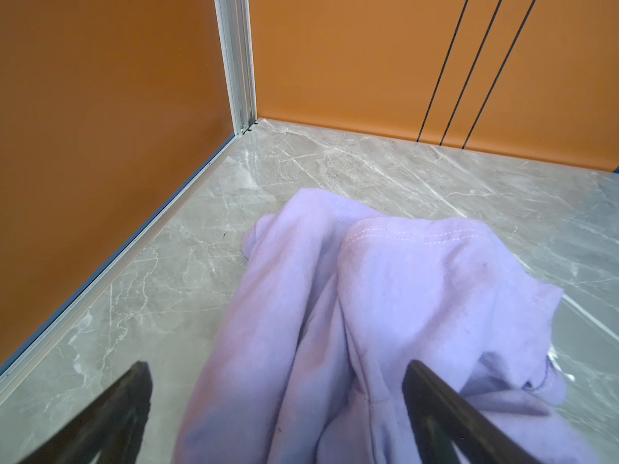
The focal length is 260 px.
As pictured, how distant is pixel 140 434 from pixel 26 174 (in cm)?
26.4

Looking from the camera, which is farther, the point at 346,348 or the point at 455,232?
the point at 455,232

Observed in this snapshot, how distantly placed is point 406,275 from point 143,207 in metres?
0.351

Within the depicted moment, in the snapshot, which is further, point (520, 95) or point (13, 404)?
point (520, 95)

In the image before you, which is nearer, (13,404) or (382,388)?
(382,388)

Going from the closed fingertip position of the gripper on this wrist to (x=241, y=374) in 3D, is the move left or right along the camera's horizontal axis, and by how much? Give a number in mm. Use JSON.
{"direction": "left", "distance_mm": 22}

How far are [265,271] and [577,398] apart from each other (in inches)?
9.44

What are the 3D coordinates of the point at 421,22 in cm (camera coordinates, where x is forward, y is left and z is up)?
(38.8, -15.7, 28.0)

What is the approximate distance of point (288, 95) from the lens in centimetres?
50.4

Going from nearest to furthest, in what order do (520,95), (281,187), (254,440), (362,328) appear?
(254,440), (362,328), (281,187), (520,95)

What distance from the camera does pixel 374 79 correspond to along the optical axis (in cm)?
44.9

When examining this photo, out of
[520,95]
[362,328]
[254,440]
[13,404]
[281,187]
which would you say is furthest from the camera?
[520,95]

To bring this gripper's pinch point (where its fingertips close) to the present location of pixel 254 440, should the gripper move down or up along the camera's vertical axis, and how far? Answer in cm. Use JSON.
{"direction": "down", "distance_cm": 3.8}

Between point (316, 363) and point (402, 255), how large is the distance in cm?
8.7

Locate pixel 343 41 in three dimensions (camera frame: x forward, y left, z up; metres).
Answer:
(0.424, -0.052, 0.288)

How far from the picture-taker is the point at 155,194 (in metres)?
0.365

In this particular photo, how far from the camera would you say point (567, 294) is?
0.271 meters

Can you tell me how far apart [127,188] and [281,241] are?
9.86 inches

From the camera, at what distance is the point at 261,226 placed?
241 millimetres

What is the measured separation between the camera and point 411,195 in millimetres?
360

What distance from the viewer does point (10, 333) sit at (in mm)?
222

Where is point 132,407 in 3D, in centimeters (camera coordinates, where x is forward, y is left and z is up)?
(7.5, 5.5, -5.1)

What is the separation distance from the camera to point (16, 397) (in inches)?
6.88

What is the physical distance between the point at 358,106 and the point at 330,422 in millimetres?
472

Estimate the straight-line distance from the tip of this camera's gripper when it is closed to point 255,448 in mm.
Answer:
46

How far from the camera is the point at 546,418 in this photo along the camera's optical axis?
15.2 centimetres

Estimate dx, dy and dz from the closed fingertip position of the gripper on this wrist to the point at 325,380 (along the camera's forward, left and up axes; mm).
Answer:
(34, -19, -18)
